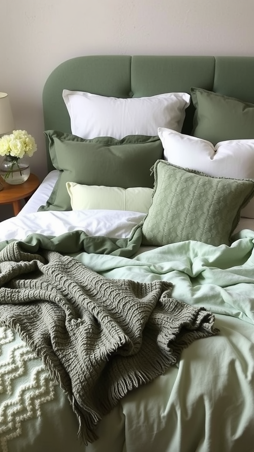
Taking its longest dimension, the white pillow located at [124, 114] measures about 0.63 m.
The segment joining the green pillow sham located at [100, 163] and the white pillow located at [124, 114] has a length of 0.36 m.
